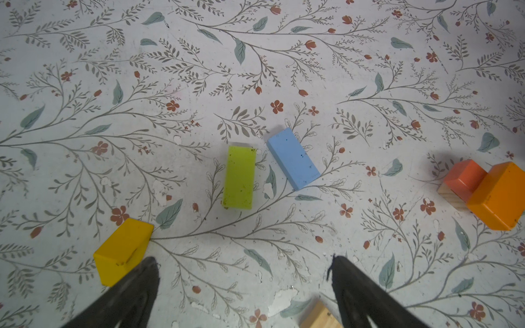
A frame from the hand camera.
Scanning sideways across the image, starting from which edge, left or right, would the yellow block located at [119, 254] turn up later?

right

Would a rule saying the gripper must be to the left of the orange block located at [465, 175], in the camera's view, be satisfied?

yes

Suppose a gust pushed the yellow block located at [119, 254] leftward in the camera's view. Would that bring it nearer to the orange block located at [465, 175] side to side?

no

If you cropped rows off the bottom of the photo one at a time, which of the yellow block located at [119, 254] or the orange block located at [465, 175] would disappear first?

the yellow block

